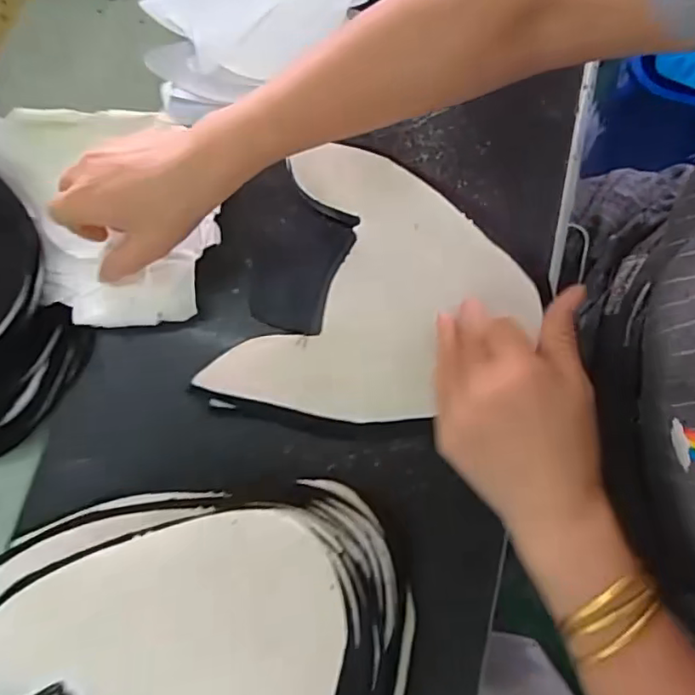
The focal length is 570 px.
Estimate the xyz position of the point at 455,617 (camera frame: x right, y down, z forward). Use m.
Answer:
(0.064, 0.155, 0.344)

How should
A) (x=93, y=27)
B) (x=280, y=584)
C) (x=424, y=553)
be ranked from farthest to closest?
1. (x=93, y=27)
2. (x=424, y=553)
3. (x=280, y=584)

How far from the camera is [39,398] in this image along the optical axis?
40.1 centimetres

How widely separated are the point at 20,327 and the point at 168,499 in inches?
6.42

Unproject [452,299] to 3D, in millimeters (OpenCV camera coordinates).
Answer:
(70, -32, 371)

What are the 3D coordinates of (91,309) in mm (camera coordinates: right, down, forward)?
(-170, -27, 388)

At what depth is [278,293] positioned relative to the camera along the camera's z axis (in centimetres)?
38.9

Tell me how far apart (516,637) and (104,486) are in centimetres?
79.5

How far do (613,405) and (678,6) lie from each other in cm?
25.2

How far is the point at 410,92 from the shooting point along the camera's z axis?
30.8 cm

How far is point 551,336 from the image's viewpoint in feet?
0.956

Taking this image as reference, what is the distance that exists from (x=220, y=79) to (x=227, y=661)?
0.379m

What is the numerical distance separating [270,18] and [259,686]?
1.428 ft

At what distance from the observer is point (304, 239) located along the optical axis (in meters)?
0.394

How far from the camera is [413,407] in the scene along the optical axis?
1.187 ft

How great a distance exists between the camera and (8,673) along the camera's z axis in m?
0.324

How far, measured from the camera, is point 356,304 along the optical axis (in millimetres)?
376

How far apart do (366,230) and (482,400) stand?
15.5 cm

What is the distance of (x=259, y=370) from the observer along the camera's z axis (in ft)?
1.223

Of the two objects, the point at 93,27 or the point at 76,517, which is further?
the point at 93,27

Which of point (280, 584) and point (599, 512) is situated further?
point (280, 584)

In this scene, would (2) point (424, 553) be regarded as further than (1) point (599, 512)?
Yes

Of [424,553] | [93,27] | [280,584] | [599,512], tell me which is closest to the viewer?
[599,512]
